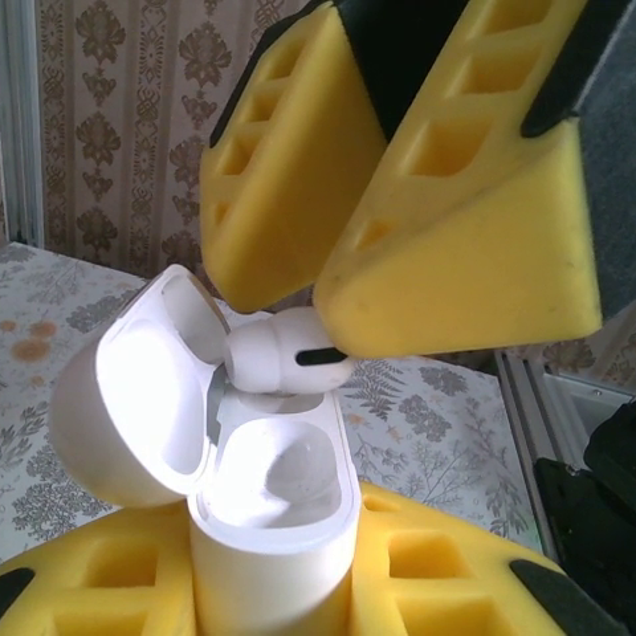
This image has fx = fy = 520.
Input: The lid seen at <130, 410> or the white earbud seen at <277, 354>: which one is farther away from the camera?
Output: The white earbud is further away.
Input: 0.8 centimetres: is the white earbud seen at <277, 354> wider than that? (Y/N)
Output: Y
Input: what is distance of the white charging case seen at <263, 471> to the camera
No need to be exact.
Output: The camera is 7 centimetres from the white charging case seen at <263, 471>.
